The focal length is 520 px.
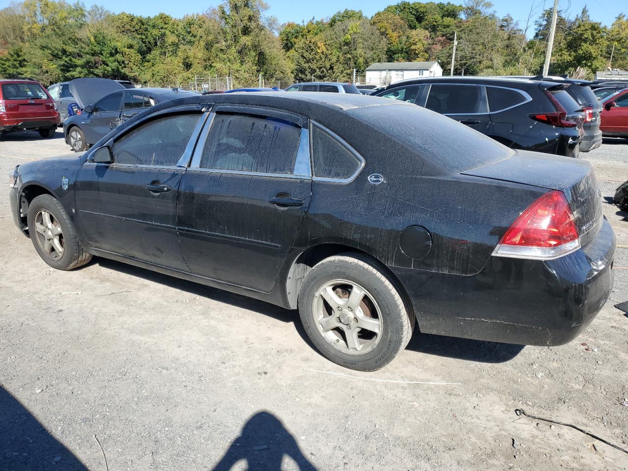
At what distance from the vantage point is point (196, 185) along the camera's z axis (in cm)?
377

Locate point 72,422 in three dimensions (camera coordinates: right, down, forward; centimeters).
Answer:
(-133, 103, 286)

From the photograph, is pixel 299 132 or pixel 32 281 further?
pixel 32 281

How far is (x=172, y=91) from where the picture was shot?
41.5ft

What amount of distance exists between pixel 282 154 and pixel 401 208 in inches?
37.8

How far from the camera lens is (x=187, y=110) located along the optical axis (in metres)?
4.00

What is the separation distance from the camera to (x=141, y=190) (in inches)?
161

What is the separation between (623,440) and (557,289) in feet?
2.80

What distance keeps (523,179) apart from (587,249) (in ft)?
1.71

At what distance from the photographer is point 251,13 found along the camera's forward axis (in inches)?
2191

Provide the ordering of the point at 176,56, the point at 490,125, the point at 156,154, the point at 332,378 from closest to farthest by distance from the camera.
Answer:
the point at 332,378 → the point at 156,154 → the point at 490,125 → the point at 176,56

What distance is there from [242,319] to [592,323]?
269 centimetres

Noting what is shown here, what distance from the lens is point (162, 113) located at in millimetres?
4152

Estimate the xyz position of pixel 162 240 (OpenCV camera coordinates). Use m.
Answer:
(-1.18, 0.04, 4.04)

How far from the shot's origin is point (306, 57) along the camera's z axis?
6744 cm

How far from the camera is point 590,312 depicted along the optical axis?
2801mm

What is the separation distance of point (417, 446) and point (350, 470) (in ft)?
1.30

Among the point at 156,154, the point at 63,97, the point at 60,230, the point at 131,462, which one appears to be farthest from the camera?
the point at 63,97

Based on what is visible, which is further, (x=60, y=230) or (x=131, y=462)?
(x=60, y=230)

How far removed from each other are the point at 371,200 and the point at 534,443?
5.09 feet

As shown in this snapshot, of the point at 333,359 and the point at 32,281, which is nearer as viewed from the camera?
the point at 333,359

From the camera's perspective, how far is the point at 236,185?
11.7 feet

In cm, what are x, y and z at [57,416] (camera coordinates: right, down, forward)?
(-144, 102, 290)
